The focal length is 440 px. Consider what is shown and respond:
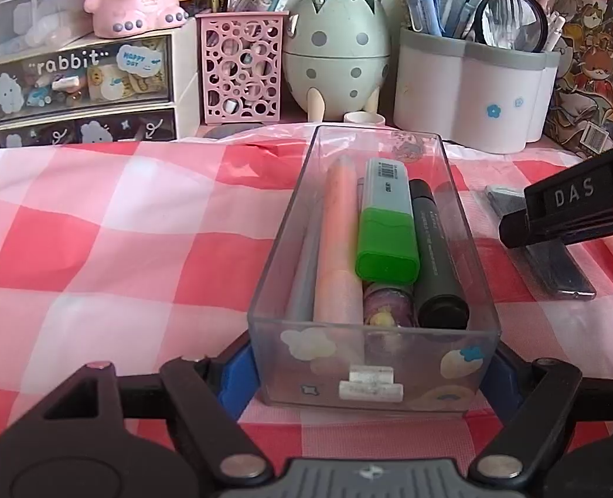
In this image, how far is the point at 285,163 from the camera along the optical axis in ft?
0.93

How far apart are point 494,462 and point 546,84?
34.2 centimetres

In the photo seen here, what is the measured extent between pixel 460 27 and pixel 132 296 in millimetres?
284

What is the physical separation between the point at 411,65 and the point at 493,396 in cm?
27.3

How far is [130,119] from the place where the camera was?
0.26 meters

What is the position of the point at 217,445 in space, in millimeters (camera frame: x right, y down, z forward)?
(-15, 31, 64)

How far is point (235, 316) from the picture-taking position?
0.17 meters

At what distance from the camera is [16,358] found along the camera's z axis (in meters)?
0.14

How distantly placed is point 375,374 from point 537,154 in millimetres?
283

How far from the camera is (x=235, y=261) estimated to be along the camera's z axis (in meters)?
0.20

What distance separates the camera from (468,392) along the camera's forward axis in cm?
12.5

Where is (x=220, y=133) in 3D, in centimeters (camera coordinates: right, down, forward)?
(-7.1, -9.2, 34.2)

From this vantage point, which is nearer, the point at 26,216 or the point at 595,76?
the point at 26,216

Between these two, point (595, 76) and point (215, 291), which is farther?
point (595, 76)

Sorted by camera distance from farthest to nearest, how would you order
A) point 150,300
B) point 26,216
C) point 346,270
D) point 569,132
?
point 569,132 > point 26,216 > point 150,300 > point 346,270

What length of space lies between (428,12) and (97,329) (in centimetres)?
29.1

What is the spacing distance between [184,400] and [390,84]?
1.140ft

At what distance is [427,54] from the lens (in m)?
0.30

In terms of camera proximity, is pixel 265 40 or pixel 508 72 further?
pixel 265 40

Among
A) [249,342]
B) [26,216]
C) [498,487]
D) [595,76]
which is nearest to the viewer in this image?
[498,487]

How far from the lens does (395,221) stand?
0.17 metres

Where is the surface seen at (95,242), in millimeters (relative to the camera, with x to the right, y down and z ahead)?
(-110, -2, 208)

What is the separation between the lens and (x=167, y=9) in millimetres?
238
